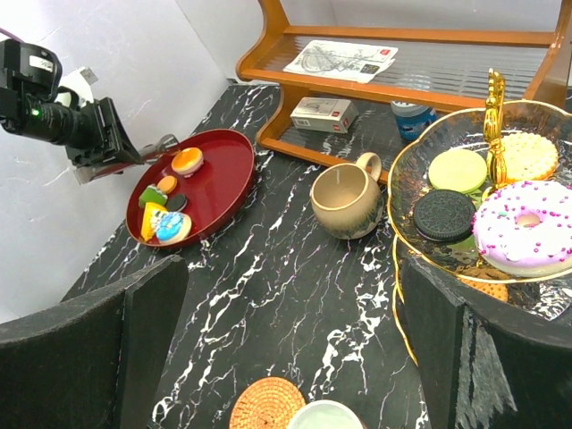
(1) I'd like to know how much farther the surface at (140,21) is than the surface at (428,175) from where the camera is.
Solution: 551 millimetres
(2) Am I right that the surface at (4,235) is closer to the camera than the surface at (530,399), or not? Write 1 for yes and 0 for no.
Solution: 0
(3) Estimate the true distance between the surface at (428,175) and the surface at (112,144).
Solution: 499 millimetres
